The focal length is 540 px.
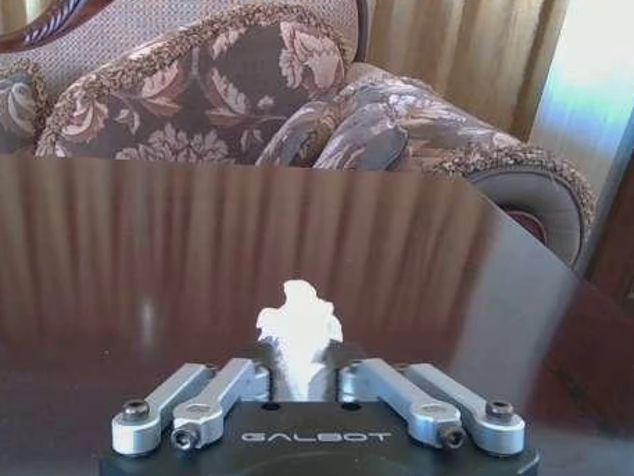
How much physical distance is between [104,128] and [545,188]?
3.033 ft

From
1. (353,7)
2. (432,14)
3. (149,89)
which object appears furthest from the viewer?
(432,14)

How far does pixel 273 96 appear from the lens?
1281 millimetres

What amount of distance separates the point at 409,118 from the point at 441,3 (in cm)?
131.7

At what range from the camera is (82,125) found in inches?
47.36

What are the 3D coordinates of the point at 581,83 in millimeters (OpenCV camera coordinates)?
(829, -486, 1763)

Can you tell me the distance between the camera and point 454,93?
2304 mm

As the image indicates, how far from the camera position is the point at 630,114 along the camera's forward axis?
5.156 feet

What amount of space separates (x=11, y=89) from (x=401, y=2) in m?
1.487

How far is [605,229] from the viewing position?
164.1cm

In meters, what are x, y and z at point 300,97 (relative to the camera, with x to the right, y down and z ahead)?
(-0.041, -0.335, 1.291)

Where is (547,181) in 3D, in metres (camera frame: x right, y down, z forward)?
(0.358, -0.090, 0.877)

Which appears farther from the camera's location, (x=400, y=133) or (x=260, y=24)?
(x=260, y=24)

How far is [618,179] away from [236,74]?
1115 mm

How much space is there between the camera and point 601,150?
167.7 centimetres

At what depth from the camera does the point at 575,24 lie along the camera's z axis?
1802mm

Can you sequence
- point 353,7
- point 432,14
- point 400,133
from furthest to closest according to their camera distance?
1. point 432,14
2. point 353,7
3. point 400,133

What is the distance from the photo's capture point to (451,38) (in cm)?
219.0

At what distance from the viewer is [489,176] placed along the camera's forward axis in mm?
852

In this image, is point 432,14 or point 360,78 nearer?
point 360,78

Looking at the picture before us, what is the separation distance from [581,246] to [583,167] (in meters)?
0.909

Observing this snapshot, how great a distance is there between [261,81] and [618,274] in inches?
47.26

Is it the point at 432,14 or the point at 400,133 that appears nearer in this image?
the point at 400,133
